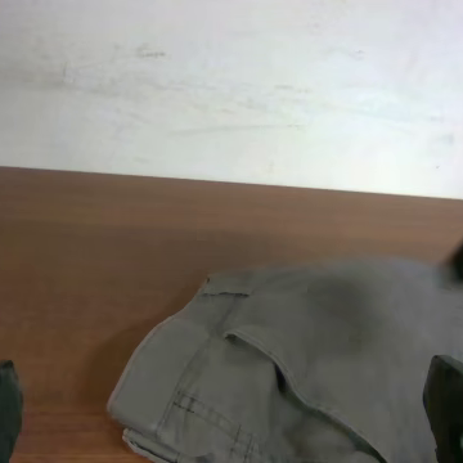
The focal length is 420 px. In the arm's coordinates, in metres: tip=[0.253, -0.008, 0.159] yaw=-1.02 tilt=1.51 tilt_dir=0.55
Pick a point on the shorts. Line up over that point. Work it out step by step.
Shorts: at (302, 360)
Going straight down, the gripper lands: below the picture
Offset right in the picture ≈ 0.081 m
Offset up in the picture ≈ 0.174 m
Picture right, in the arm's axes = (cos(yaw), sin(yaw)) = (cos(-1.02), sin(-1.02)) = (0.523, -0.852)
Picture up, in the arm's axes = (-sin(yaw), cos(yaw)) = (0.852, 0.523)
Move = offset right * picture right + offset up * picture up = 0.081 * (0.523, -0.852) + 0.174 * (0.852, 0.523) = (0.191, 0.022) m
New position = tip + move = (0.253, -0.008) + (0.191, 0.022) = (0.444, 0.014) m
Distance to move = sqrt(0.191^2 + 0.022^2) = 0.192 m
Lined up to begin with (within 0.02 m)? 0.192 >= 0.02, so no
